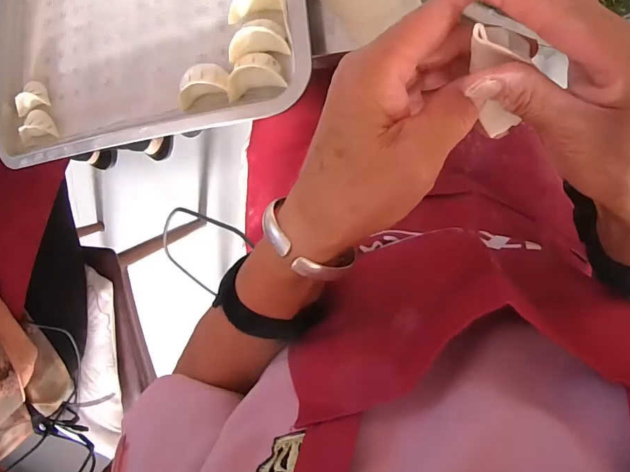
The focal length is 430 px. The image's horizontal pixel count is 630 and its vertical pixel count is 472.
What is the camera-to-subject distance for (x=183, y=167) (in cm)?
109.5

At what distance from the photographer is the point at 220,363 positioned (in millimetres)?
270

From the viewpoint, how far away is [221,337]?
0.876ft

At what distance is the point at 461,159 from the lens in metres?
0.400

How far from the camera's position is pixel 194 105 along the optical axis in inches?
14.96

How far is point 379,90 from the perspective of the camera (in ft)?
0.534

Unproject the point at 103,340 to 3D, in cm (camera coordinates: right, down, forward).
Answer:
(-37.5, 19.6, 67.9)

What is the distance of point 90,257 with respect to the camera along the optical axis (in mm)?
688

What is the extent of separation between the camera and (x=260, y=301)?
0.236 m

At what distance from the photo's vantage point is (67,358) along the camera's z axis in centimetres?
60.1
